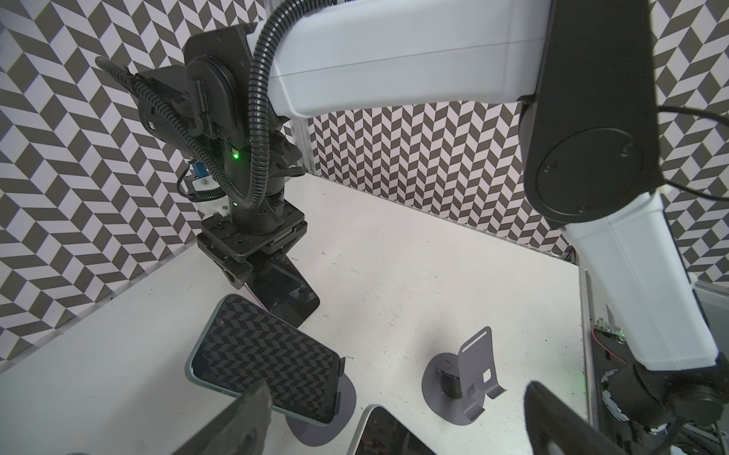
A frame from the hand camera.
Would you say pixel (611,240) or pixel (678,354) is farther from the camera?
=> Measured from the camera, the farther of pixel (611,240) and pixel (678,354) is pixel (678,354).
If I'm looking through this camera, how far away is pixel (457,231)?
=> Measured from the camera, pixel (457,231) is 22.2 in away.
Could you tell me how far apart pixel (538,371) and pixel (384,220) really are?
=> Pixel (538,371) and pixel (384,220) sit about 15.0 in from each other.
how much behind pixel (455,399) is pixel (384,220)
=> Relative to pixel (455,399), pixel (384,220) is further back by 9.7 in.
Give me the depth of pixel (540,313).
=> The depth of pixel (540,313) is 17.0 in.
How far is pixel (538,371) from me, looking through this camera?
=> Seen from the camera, pixel (538,371) lies at a depth of 14.4 in.
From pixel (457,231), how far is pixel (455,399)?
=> Straight-line distance, pixel (457,231) to pixel (455,399): 12.8 in.
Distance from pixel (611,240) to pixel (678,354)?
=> The distance from pixel (678,354) to pixel (611,240) is 4.8 in.
